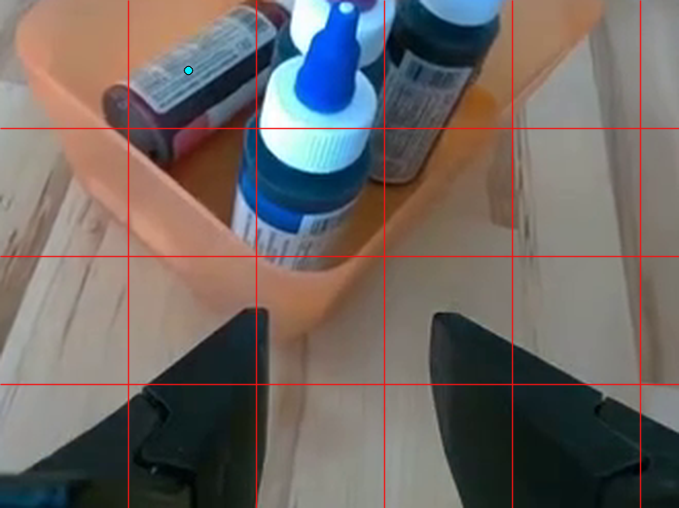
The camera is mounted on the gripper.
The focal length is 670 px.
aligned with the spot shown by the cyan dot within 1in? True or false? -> False
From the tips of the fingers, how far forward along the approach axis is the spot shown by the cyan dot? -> 5in
